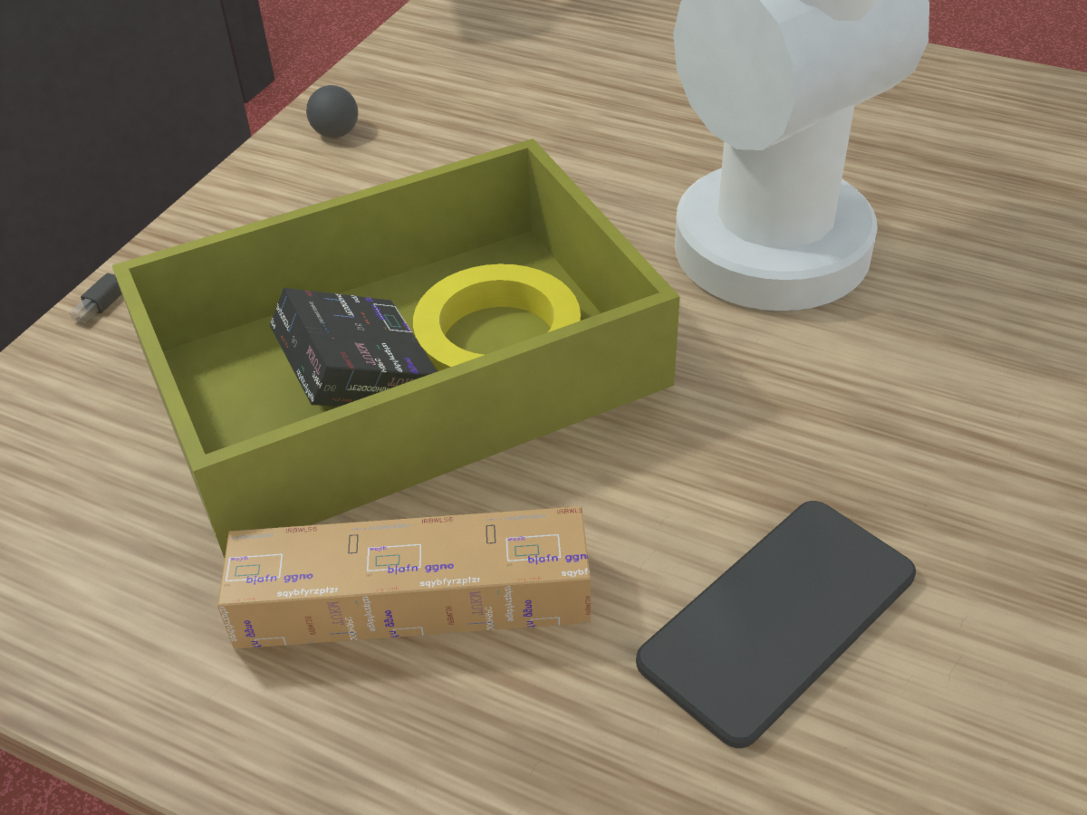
What's the camera's distance to the box at (346, 345) in meters? Answer: approx. 0.726 m
Depth to the ball at (331, 111), please. Measure in meters. Answer: approx. 0.964 m
What is the distance between the camera and the plug at (97, 298) in meters? Answer: approx. 0.834 m
The phone at (774, 622) is how far from the camera in meters? Answer: approx. 0.631 m
What's the camera's distance to the spot at pixel (349, 577) in meters? Answer: approx. 0.621 m
Depth-wise, the spot at pixel (414, 542) or the spot at pixel (713, 163): which comes first? Answer: the spot at pixel (414, 542)
Say the depth of the spot at pixel (709, 236). Measure in meters. Answer: approx. 0.826 m
